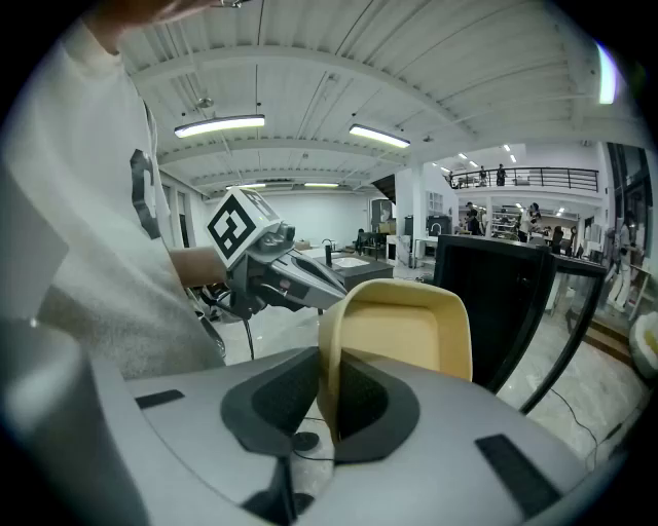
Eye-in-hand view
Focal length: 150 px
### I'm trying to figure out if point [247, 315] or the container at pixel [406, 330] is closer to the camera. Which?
The container at pixel [406, 330]

